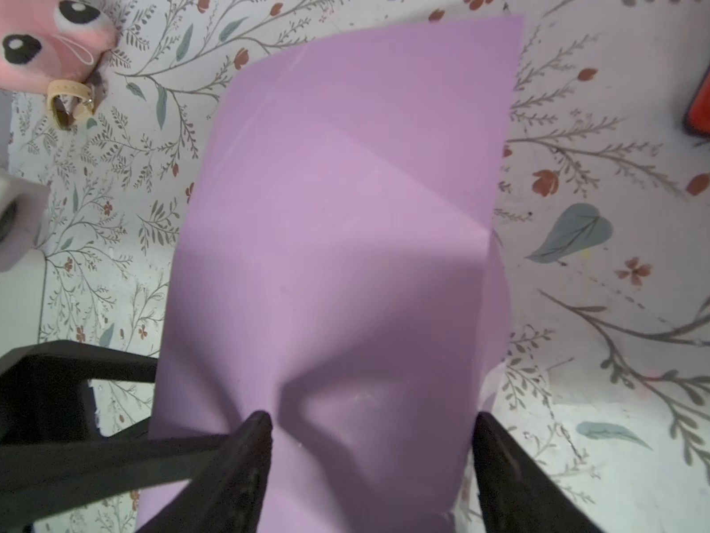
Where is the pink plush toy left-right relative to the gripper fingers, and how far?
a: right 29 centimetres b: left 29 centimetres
b
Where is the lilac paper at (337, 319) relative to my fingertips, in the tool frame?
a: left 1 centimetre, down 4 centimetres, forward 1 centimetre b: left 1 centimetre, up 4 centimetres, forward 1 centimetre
b
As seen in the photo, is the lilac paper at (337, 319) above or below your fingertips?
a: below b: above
b
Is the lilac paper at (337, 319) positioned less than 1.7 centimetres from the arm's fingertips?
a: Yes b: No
b
